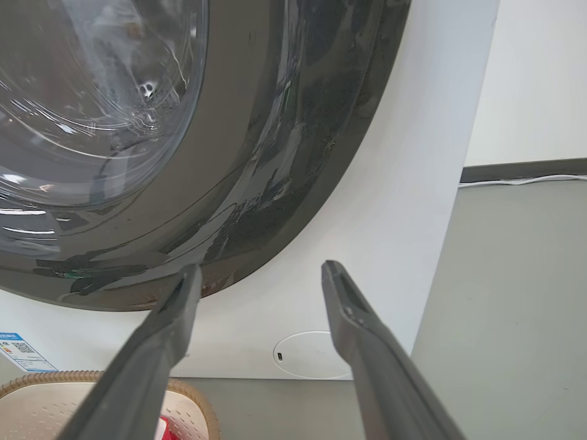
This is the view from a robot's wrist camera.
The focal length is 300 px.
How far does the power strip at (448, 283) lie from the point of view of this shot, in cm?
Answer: No power strip in view
